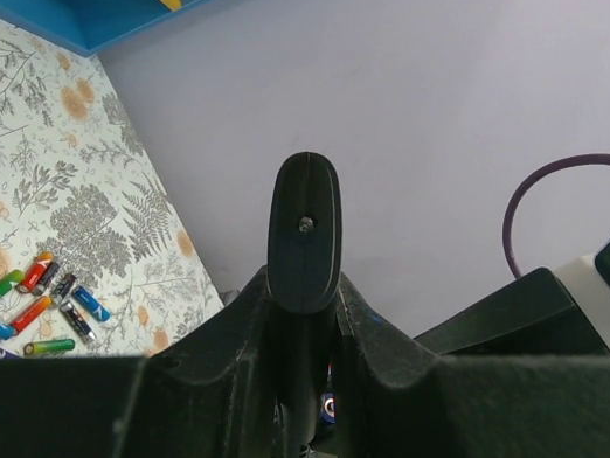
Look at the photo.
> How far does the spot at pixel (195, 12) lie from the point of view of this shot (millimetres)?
623 millimetres
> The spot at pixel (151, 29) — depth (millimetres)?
636 millimetres
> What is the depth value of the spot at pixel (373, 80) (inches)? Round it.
25 inches
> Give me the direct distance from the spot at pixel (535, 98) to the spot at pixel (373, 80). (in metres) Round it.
0.23 metres
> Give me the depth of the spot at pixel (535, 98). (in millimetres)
635 millimetres
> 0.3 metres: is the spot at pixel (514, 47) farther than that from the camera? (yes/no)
Yes
